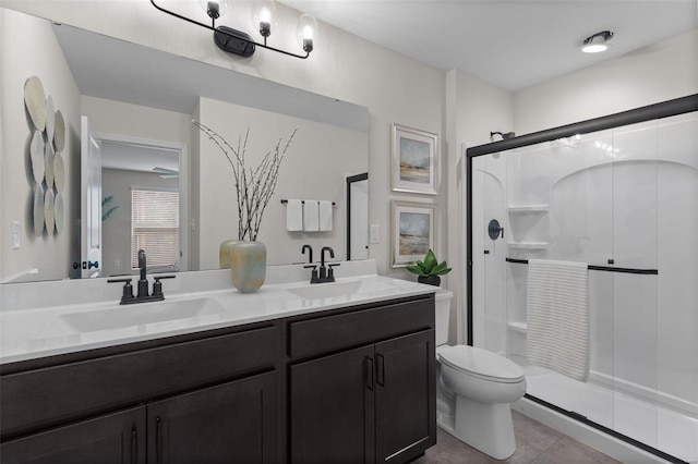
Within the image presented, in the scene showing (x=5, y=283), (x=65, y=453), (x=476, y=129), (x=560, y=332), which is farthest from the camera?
(x=476, y=129)

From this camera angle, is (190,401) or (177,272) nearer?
(190,401)

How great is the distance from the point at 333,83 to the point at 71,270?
1.63 meters

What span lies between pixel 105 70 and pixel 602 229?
2.91m

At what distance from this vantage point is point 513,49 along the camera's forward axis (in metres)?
2.40

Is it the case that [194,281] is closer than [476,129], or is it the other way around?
[194,281]

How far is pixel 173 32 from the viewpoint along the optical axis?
5.27 feet

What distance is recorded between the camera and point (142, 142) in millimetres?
1559

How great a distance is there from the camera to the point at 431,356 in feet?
5.80

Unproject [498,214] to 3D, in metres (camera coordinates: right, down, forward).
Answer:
(1.15, -0.14, 2.68)

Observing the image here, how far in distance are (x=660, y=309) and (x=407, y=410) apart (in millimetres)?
1865

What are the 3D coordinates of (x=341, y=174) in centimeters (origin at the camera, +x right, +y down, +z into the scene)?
(-4, -35, 212)

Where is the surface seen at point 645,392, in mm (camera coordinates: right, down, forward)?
(1920, 1043, 2275)

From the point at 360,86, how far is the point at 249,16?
2.48ft

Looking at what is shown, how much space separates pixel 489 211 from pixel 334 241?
1316 millimetres

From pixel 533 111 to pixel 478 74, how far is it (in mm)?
644

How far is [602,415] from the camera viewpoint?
201 cm

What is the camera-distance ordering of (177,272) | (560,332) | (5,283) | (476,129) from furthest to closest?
(476,129) → (560,332) → (177,272) → (5,283)

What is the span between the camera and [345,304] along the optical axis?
1.42 meters

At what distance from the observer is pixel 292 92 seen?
6.43ft

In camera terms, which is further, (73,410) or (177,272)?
(177,272)

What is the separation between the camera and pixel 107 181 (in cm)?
149

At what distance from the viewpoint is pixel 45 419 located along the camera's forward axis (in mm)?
896
